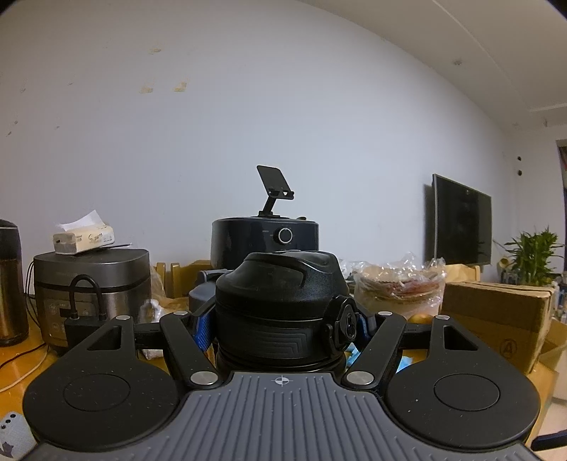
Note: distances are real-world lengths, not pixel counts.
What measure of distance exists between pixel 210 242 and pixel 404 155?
113.2 cm

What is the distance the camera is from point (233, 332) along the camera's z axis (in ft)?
0.327

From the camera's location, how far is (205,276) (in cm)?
32.9

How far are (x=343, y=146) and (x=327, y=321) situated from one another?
118.9 cm

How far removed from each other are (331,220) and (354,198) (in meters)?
0.166

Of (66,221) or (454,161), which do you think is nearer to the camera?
(66,221)

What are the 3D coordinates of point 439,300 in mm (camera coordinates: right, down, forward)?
(398, 155, 567)

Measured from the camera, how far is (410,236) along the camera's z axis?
1.349 meters

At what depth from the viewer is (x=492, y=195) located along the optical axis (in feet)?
6.086

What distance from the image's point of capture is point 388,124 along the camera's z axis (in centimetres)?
127.1

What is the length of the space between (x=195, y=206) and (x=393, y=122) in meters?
1.153

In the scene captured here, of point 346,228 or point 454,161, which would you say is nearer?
point 346,228

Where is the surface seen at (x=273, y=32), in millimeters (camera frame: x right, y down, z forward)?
(-39, -1008, 997)

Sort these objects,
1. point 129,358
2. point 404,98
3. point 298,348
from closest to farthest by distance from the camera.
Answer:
1. point 129,358
2. point 298,348
3. point 404,98

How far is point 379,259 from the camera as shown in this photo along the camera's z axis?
1.256 meters

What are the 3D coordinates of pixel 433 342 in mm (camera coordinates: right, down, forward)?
(47, 32, 67)

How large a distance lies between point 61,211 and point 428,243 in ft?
6.029

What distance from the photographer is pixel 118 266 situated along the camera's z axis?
386 mm

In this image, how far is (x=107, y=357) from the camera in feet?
0.203

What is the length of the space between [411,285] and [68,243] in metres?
0.740

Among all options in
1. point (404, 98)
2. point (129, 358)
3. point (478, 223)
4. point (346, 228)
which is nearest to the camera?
point (129, 358)

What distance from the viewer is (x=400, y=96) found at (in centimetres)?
132.2

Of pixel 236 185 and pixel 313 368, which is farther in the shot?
pixel 236 185
